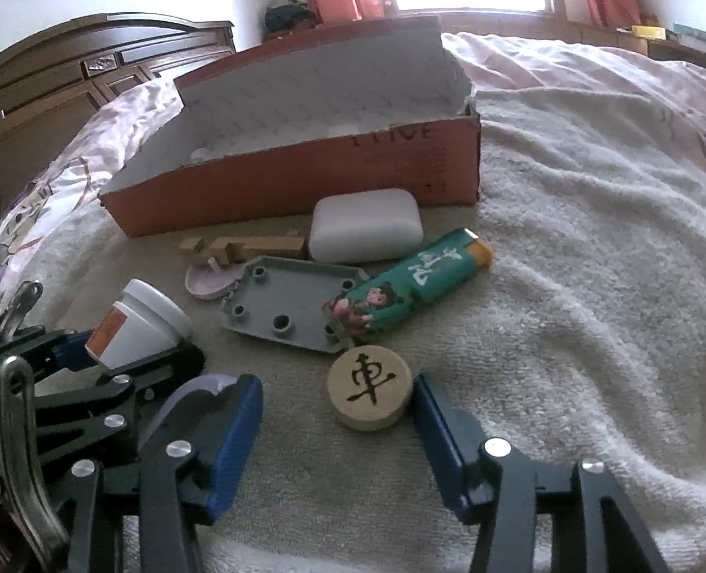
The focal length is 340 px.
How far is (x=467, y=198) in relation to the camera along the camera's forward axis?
0.583 feet

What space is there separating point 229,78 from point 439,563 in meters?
0.391

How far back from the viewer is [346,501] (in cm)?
9.7

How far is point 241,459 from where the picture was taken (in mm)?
83

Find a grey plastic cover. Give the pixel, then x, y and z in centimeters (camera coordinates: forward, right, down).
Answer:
[287,304], at (15.3, -3.0, 0.8)

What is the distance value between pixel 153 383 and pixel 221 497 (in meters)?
0.071

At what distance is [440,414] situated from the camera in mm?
88

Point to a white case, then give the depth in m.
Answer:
(365, 229), 0.157 m

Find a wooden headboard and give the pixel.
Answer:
[70,76]

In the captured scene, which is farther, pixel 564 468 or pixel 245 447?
pixel 245 447

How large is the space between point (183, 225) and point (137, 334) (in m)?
0.127

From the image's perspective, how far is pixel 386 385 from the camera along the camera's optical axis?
0.365 ft

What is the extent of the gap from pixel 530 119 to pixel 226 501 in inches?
12.70

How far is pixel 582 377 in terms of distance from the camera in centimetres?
10.5

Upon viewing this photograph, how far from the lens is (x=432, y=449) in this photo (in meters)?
0.088

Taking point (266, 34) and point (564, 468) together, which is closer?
point (564, 468)

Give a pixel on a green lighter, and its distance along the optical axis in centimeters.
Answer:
(426,277), 13.8 centimeters

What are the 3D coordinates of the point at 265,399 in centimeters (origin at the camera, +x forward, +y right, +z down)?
(12.8, -3.5, 4.5)

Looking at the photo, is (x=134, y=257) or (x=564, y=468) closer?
(x=564, y=468)

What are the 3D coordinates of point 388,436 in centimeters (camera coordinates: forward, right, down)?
(11.0, 1.3, 5.2)

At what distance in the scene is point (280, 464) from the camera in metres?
0.109
